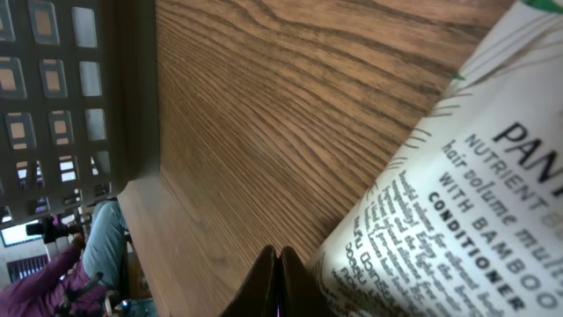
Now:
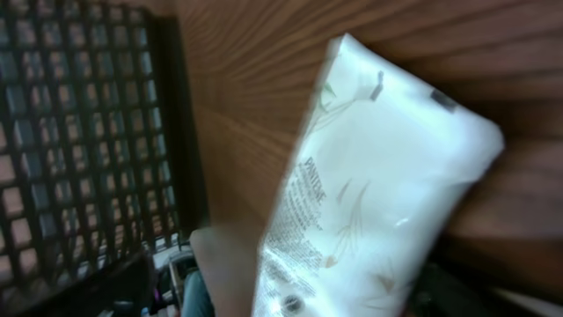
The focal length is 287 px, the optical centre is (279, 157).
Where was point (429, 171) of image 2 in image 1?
out of view
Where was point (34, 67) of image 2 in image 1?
out of view
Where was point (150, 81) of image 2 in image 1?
out of view
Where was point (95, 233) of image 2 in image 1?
out of view
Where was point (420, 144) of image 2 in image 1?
out of view
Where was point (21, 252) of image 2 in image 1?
out of view
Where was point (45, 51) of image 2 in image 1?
out of view
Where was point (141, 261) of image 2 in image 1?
on the gripper
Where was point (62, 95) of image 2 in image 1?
out of view
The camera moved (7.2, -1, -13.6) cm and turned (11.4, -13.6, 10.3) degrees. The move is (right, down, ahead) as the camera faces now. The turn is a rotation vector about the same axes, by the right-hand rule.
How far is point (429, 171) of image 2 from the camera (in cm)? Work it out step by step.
Match in image 1: out of view, so can't triangulate
Depth by eye ≈ 6.9 cm
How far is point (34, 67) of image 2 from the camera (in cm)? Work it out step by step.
Match in image 1: out of view, so can't triangulate
Depth by eye ≈ 31.0 cm
